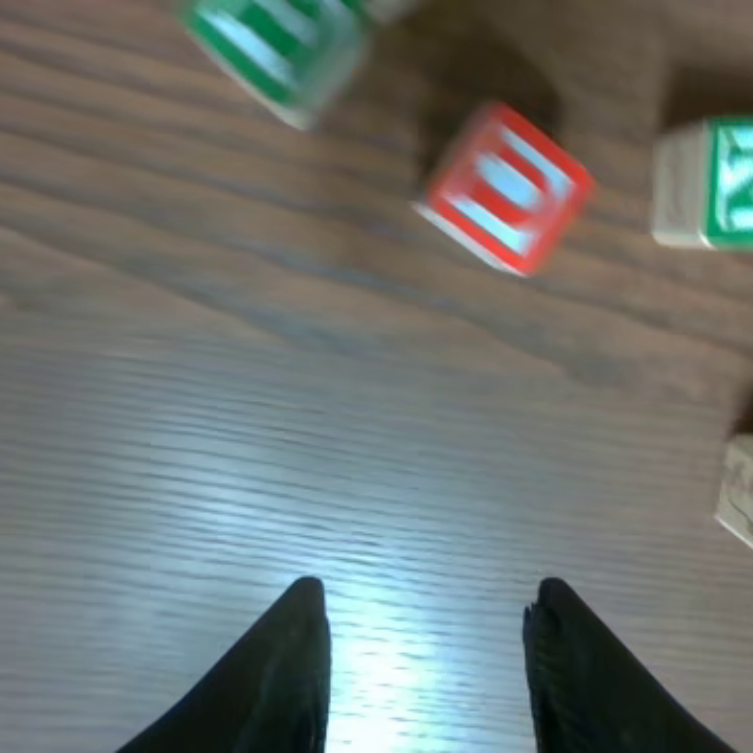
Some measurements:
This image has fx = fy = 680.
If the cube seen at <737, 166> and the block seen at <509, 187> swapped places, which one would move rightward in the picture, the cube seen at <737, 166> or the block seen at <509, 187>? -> the block
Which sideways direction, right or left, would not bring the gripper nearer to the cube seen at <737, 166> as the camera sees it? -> left
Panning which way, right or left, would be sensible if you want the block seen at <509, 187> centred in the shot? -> right
